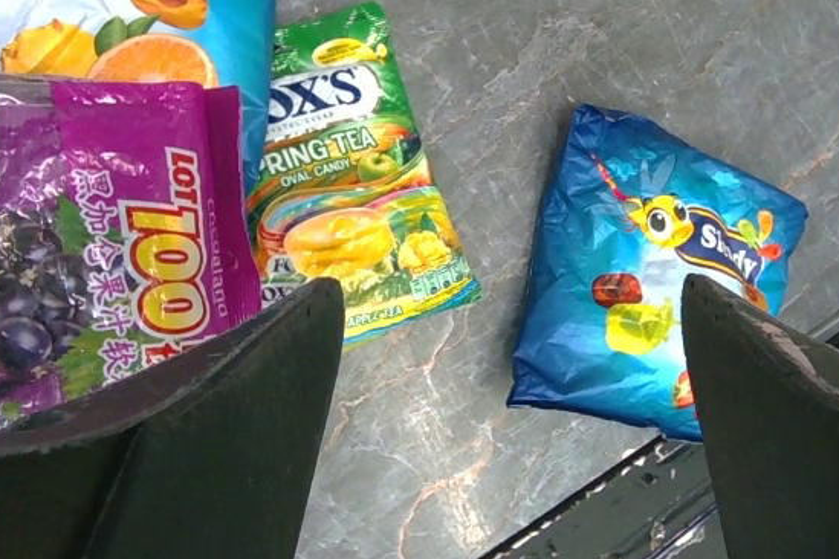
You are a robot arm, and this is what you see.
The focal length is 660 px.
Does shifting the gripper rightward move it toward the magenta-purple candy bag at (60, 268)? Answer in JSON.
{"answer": false}
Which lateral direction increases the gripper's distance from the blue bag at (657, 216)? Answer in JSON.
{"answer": "left"}
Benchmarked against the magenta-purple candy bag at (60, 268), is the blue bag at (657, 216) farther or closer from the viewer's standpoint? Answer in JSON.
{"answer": "farther"}
